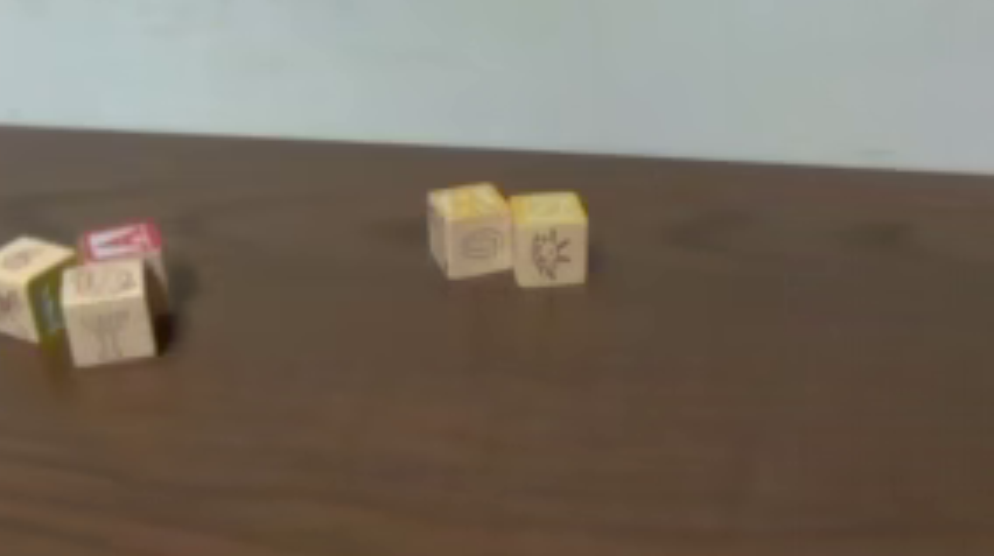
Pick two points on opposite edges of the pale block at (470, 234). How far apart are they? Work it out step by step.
Real size ≈ 3.8 cm
Edge pixels: (463, 186), (476, 273)
Apparent size = √((476 − 463)² + (273 − 186)²) = 88 px
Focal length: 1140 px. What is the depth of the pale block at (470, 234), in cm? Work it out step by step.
Distance = focal length × real size ÷ apparent size = 1140 × 3.8 ÷ 88 = 49.2 cm
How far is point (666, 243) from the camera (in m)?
0.524
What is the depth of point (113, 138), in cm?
62.3
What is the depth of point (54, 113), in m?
0.634
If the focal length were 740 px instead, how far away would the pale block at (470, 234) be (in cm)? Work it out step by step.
Distance = focal length × real size ÷ apparent size = 740 × 3.8 ÷ 88 = 32.0 cm
